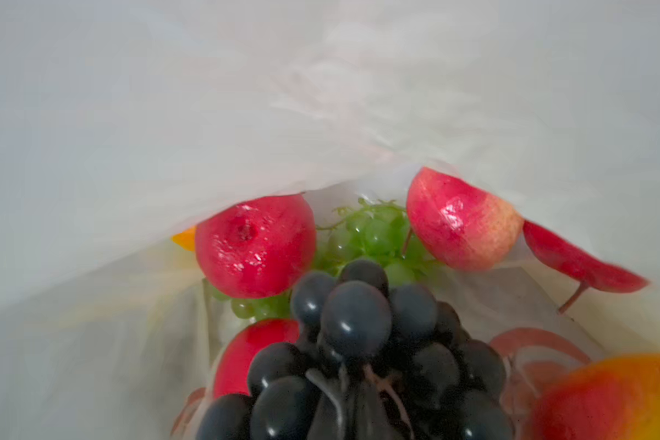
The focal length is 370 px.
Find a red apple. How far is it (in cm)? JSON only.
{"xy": [466, 224], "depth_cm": 17.3}
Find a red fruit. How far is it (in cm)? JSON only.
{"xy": [257, 242], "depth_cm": 16.1}
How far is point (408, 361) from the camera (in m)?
0.10
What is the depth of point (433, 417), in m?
0.09
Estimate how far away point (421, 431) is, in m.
0.09
